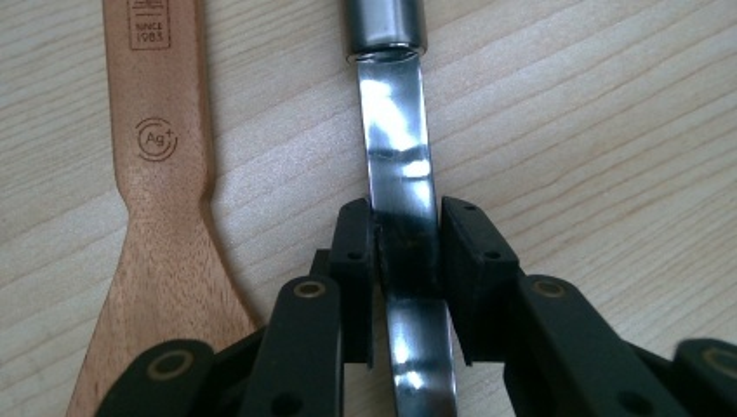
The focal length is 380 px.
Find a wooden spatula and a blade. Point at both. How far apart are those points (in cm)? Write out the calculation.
Wooden spatula: pixel (174, 299), depth ≈ 10.2 cm
Blade: pixel (390, 75), depth ≈ 8.5 cm
Offset across the image ≈ 8.0 cm
Depth offset = 10.2 - 8.5 = 1.7 cm
Straight-line distance = sqrt(offset across the image^2 + depth offset^2) = sqrt(8.0^2 + 1.7^2) = 8.2 cm
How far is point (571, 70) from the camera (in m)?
0.113
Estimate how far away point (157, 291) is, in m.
0.102
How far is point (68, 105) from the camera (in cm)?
10.7
